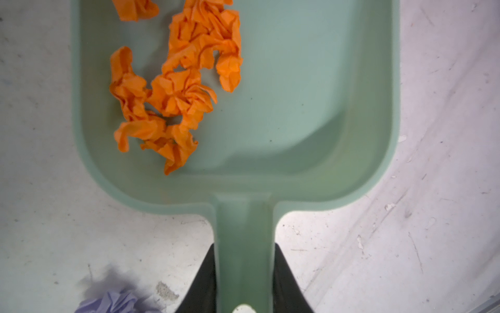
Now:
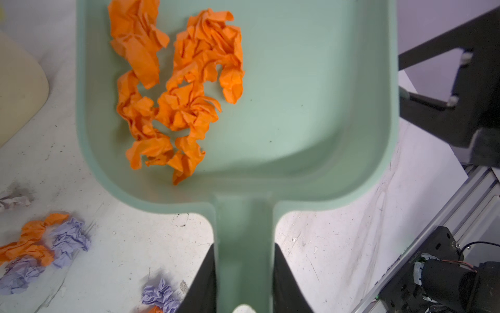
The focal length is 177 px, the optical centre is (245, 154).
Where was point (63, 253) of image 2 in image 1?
out of view
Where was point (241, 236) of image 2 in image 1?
moved
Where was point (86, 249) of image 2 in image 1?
out of view
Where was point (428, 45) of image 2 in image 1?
out of view
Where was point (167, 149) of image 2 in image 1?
moved
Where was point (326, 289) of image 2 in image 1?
[433, 285]
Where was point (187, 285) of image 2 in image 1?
[169, 288]
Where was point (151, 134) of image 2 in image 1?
moved
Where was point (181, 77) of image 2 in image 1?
moved
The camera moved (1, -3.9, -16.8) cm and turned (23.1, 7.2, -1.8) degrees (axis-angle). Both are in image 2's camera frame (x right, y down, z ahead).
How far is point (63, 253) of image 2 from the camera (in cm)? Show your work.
In image 1: out of view, so can't triangulate
Depth ≈ 20.2 cm
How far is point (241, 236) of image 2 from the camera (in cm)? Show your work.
In image 1: it moved, so can't triangulate
Depth ≈ 7.6 cm
